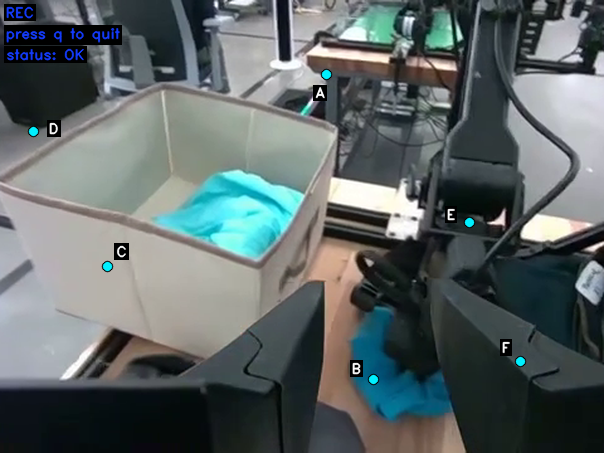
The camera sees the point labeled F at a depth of 6.1 centimetres.
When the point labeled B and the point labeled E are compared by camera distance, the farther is the point labeled B.
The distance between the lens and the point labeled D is 305.2 centimetres.
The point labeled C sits 44.9 centimetres from the camera.
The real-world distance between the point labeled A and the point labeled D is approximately 241.7 centimetres.
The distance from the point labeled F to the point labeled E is 32.0 centimetres.
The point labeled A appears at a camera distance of 166.4 centimetres.
